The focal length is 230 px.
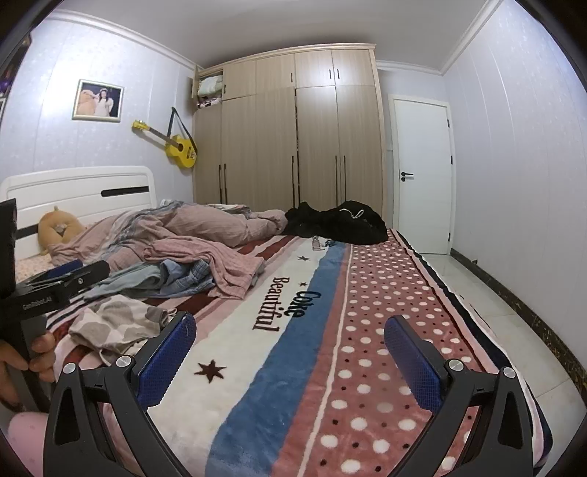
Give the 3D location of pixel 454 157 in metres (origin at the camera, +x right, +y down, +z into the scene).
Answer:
(2.079, -1.165, 2.108)

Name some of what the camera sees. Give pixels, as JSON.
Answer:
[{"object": "tiled floor", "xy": [514, 323]}]

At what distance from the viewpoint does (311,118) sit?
197.7 centimetres

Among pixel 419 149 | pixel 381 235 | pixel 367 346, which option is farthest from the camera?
pixel 419 149

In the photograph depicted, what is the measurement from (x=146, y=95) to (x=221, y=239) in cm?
188.2

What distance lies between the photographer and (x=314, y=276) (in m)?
0.701

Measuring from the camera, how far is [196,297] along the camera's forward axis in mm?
571

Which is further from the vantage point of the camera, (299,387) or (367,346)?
(367,346)

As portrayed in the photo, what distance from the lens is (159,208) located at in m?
0.942

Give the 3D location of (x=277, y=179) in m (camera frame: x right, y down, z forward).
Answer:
(-0.115, -0.717, 2.227)

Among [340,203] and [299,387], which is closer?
[299,387]

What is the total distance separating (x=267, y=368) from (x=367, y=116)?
2.269m

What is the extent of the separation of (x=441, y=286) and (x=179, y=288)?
76.5cm

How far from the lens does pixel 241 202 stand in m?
2.391

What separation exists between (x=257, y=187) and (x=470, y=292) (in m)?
2.307

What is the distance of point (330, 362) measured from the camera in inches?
12.80

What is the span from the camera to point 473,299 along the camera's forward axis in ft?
4.408

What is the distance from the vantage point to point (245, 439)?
19.3 centimetres
